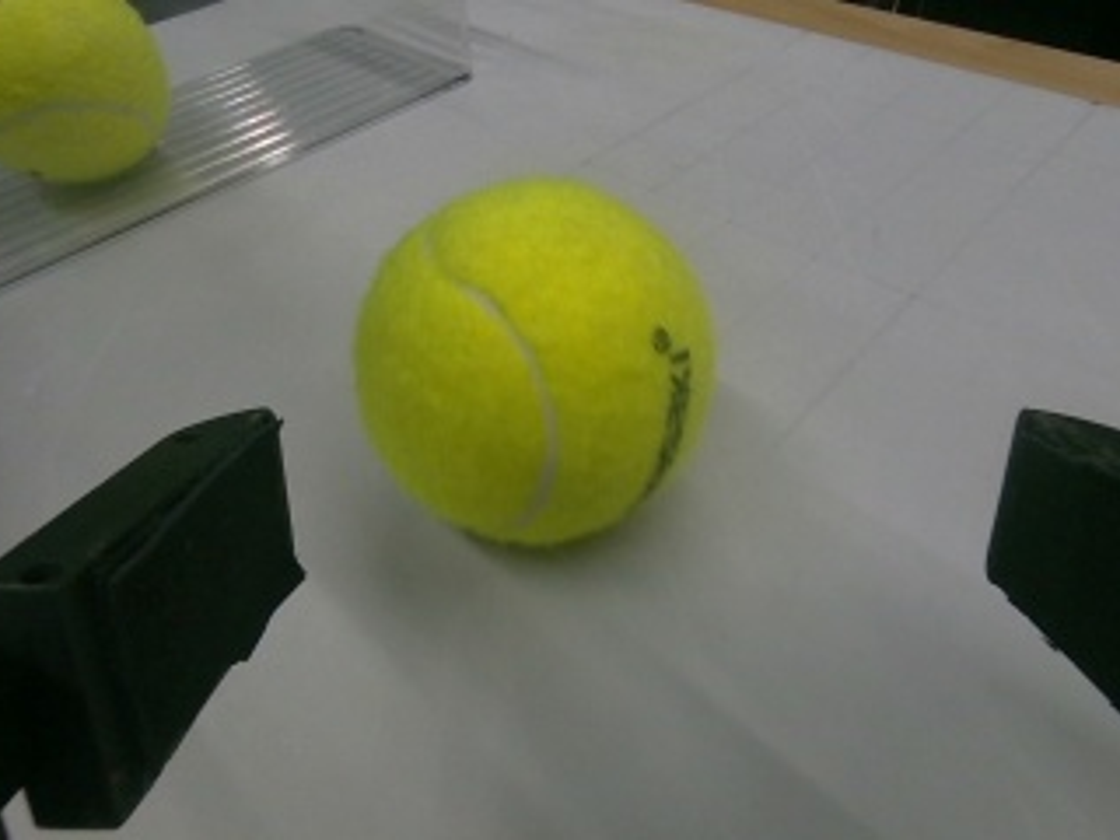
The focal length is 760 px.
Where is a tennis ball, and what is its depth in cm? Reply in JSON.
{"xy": [533, 330], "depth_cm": 11.4}
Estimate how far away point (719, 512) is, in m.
0.16
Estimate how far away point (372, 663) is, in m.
0.14
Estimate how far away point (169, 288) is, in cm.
22.0
